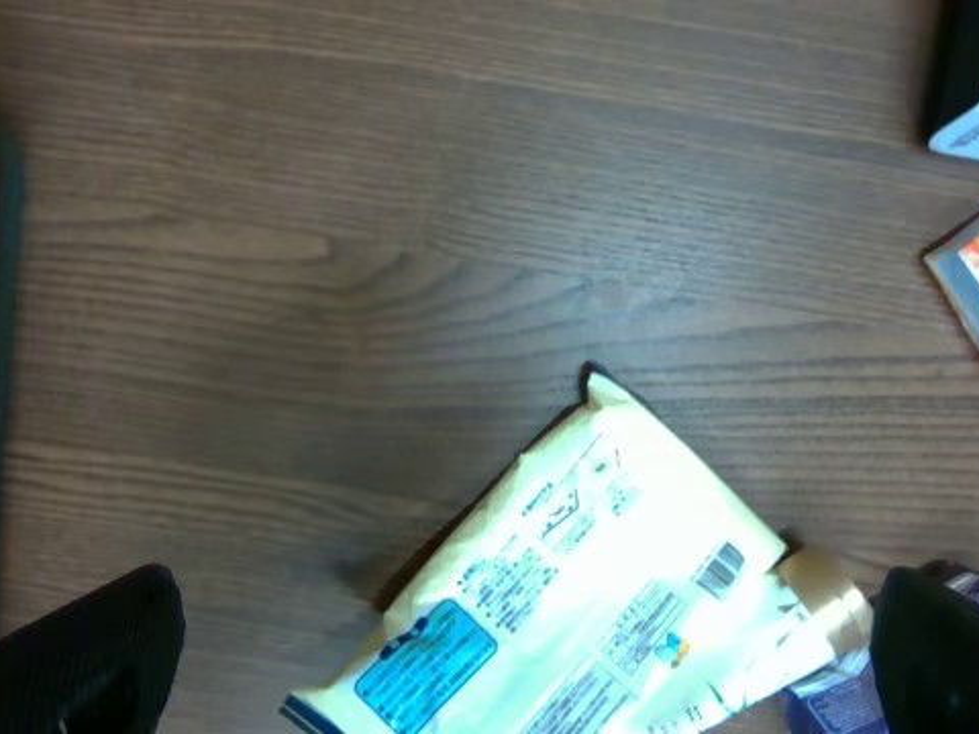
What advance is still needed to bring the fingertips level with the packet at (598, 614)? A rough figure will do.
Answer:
Around 0.16 m forward.
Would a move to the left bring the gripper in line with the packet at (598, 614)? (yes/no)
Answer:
no
